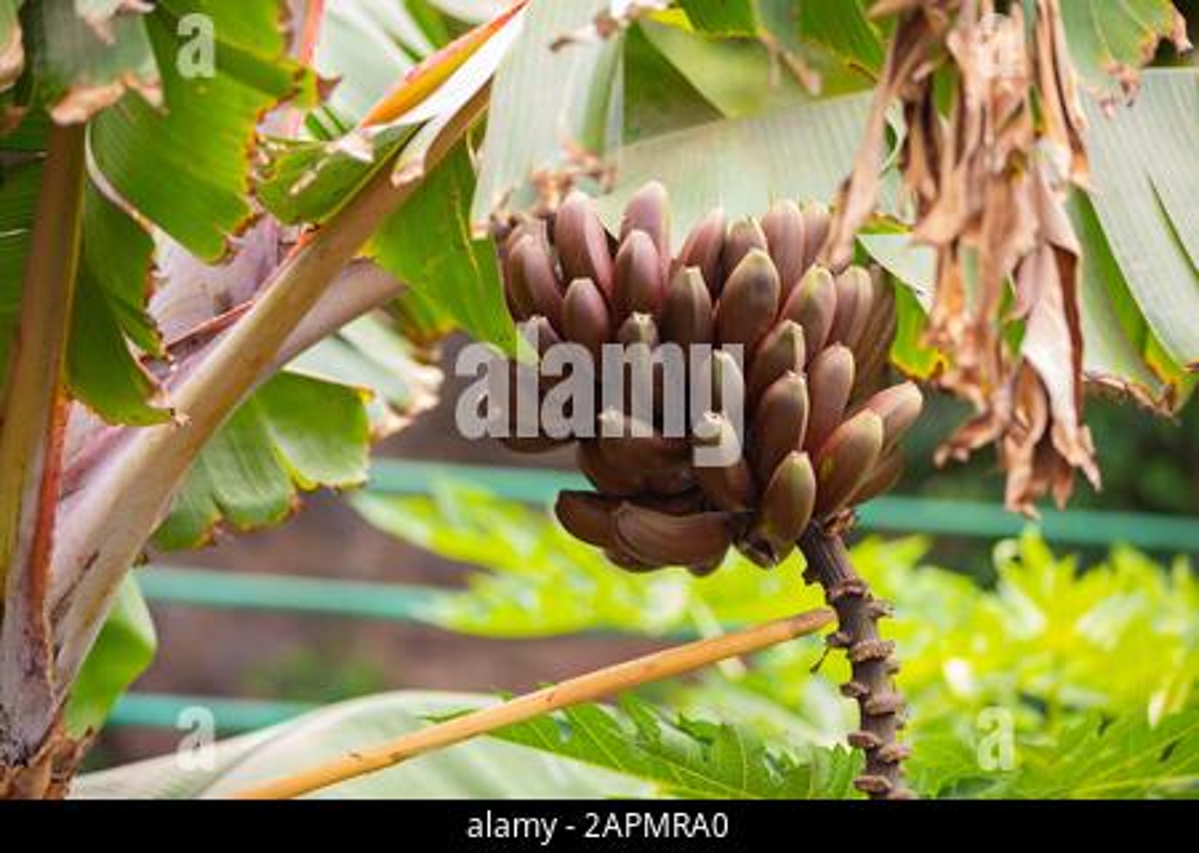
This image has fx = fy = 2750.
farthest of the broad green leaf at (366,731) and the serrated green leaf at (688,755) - The broad green leaf.
